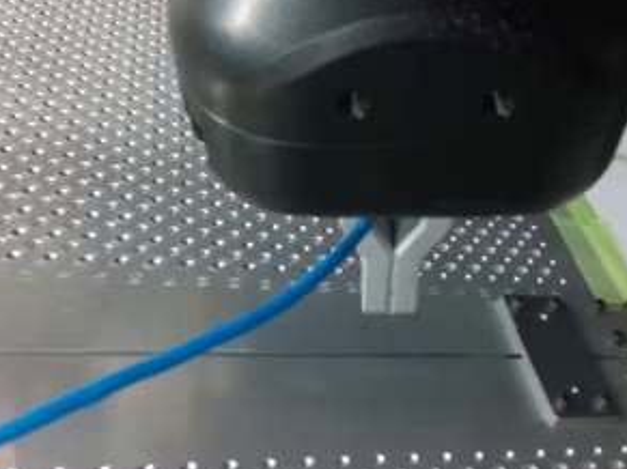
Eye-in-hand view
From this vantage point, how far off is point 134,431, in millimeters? ~330 mm
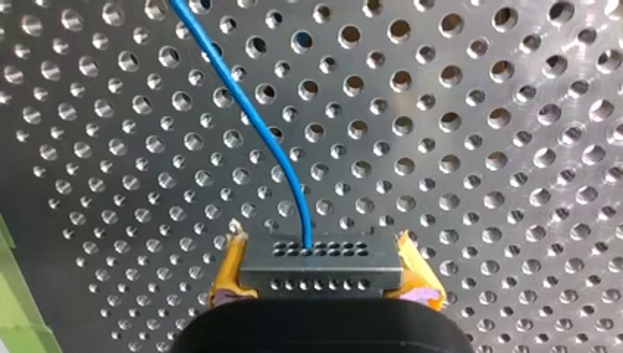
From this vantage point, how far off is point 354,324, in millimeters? ~79 mm
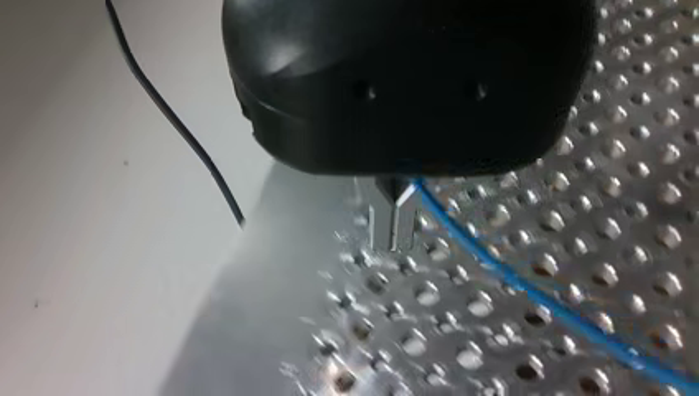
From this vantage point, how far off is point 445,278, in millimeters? ~197 mm
